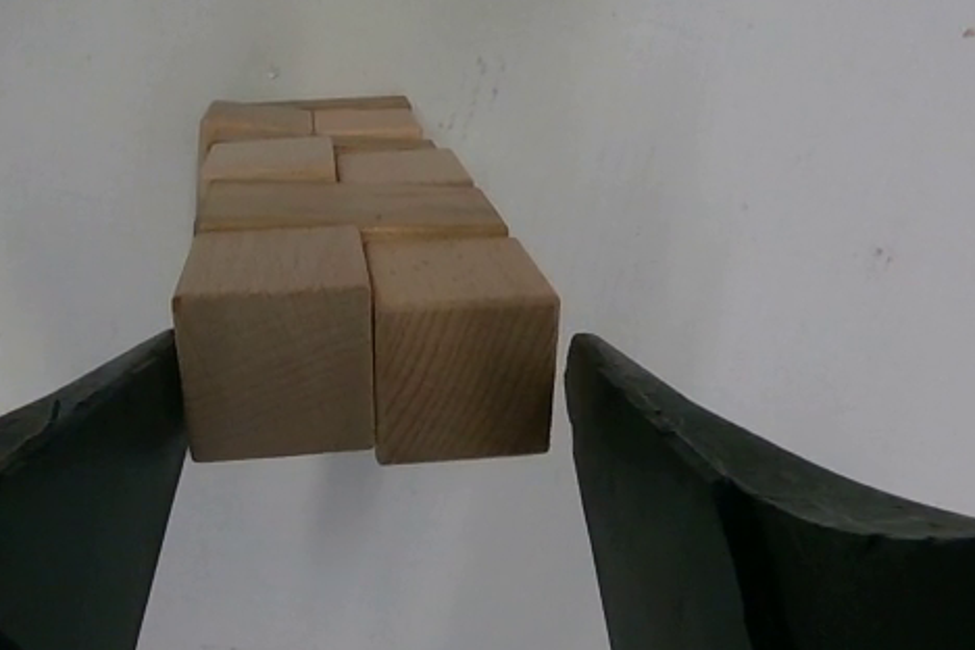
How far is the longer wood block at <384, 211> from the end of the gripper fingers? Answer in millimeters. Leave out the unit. 26
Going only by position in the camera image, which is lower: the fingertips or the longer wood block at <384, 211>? the fingertips
